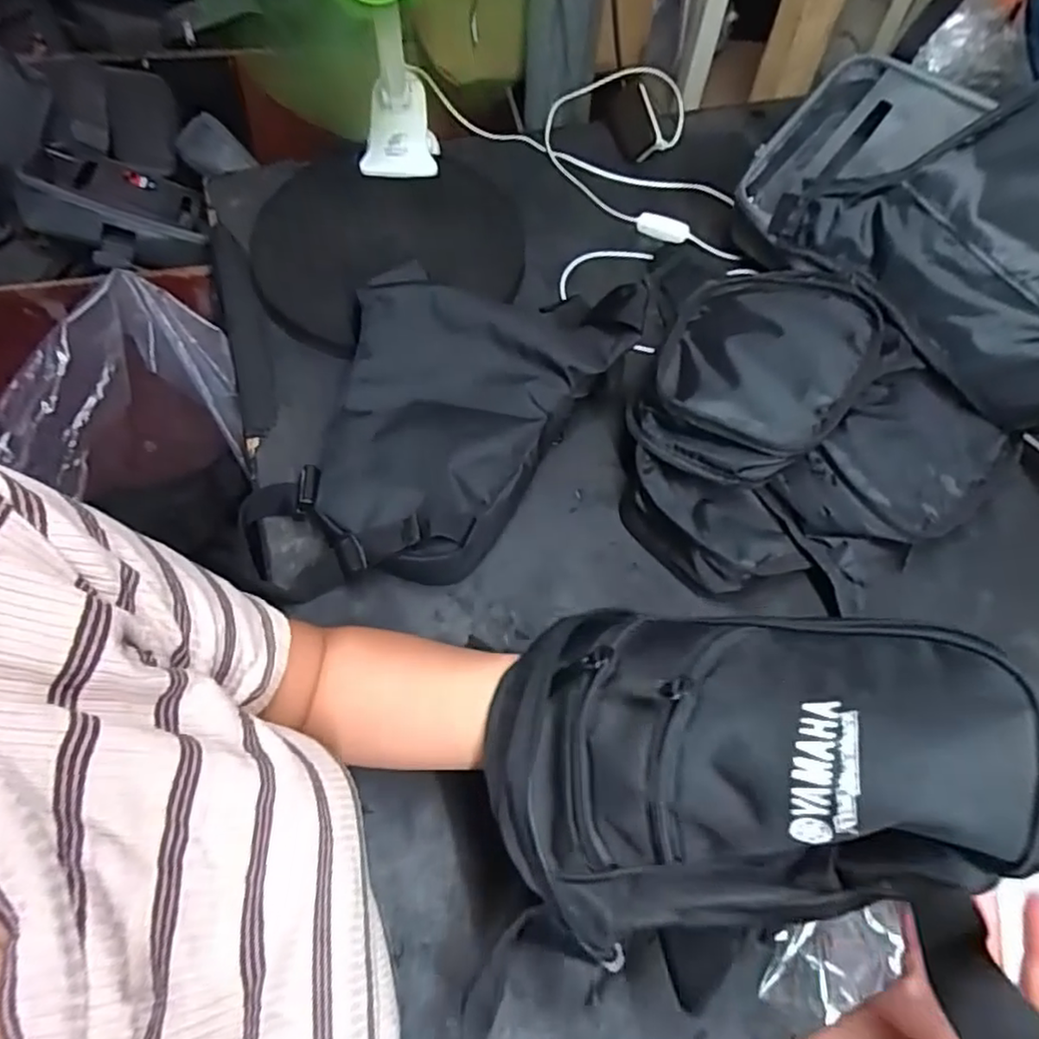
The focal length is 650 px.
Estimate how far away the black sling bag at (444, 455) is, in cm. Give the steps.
Endpoints: (265, 591), (643, 289)
True span ≈ 40.7 cm
Apparent span = √((643 - 265)² + (591 - 289)²) = 484 px
Distance from the camera = focal length × true span / apparent span = 650 × 40.7 / 484 = 54.7 cm
